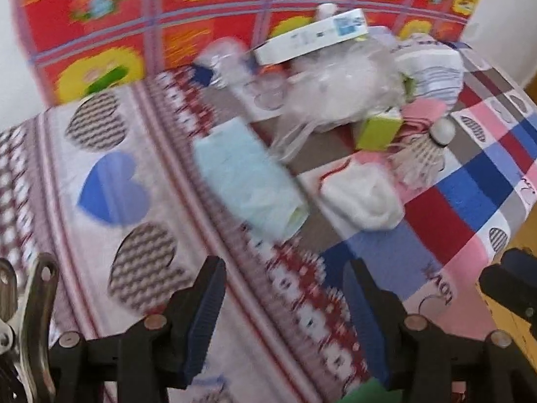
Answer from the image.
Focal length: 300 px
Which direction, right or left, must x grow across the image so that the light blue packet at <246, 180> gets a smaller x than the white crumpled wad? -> right
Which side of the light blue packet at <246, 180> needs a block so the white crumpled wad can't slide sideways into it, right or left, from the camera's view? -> right
